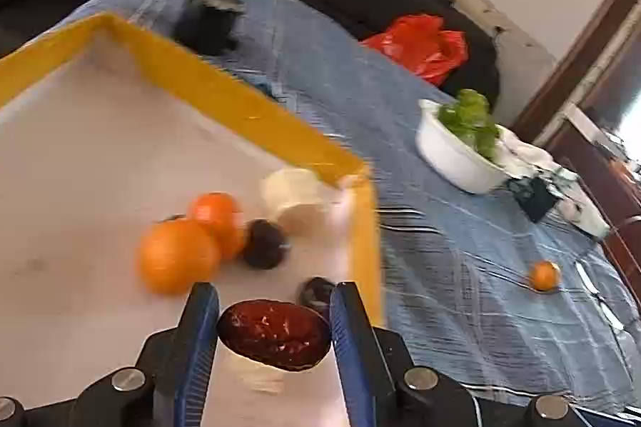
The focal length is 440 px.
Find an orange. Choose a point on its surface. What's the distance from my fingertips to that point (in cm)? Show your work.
Where the fingertips would meet: at (275, 294), depth ≈ 13.1 cm
Orange: at (176, 252), depth ≈ 18.4 cm
Forward = object depth - fingertip depth = 18.4 - 13.1 = 5.3 cm
Right of the fingertips ≈ -4.3 cm
Down from the fingertips ≈ -0.4 cm
Total distance = √(forward² + right² + down²) = √(5.3² + (-4.3)² + (-0.4)²) = 6.8 cm
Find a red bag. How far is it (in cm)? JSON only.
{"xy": [430, 52], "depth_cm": 114.1}
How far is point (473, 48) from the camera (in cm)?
157.5
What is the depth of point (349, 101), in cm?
51.5
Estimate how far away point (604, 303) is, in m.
0.49
